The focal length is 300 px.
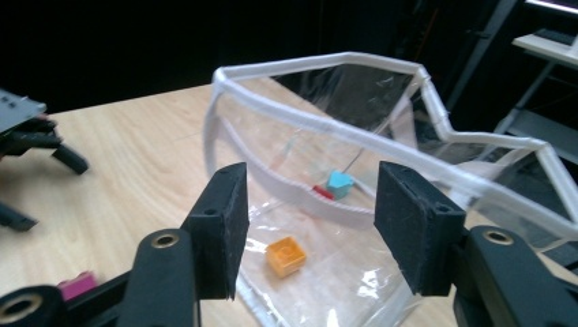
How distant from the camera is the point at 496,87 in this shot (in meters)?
1.756

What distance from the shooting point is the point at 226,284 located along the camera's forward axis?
0.238ft

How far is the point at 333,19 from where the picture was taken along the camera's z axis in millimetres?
1553

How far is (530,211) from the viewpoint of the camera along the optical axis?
170mm

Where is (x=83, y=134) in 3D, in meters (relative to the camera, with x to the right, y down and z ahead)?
(-0.314, -0.045, 0.451)

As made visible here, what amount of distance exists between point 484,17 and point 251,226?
1535mm

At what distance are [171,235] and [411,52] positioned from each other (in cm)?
222.4

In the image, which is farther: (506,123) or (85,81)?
(506,123)

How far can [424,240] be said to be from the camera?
2.83 inches

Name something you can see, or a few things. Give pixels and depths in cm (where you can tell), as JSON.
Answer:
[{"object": "orange brick", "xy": [286, 254], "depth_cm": 32.1}, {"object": "red brick", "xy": [323, 191]}, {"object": "cyan brick", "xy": [340, 184], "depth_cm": 41.1}]

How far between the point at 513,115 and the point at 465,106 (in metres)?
0.345

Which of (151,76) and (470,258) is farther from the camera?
(151,76)

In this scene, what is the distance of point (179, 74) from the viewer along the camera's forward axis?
1.446 metres

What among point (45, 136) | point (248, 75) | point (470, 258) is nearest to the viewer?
point (470, 258)

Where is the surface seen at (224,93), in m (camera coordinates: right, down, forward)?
(-0.046, -0.050, 0.210)

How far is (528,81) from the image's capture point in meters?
1.618

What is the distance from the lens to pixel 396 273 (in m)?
0.349

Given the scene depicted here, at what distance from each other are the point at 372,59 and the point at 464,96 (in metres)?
1.965
